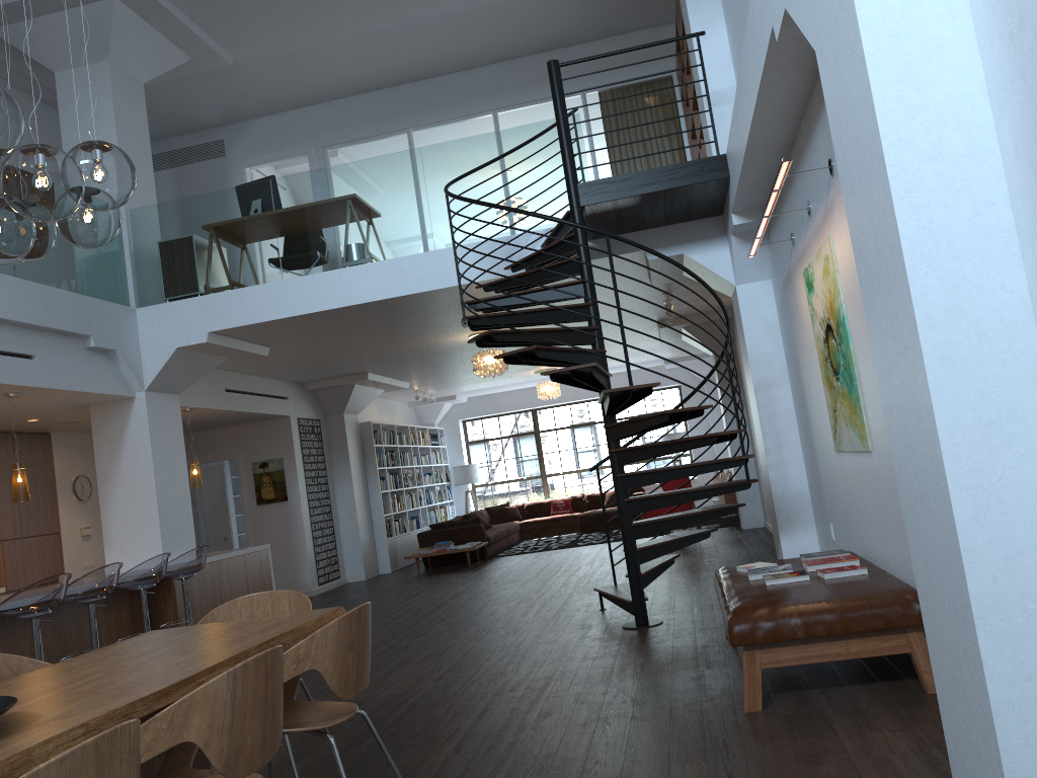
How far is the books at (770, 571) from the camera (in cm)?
504.4
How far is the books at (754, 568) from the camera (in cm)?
536.5
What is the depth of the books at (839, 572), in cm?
470.3
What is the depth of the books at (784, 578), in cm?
477.4
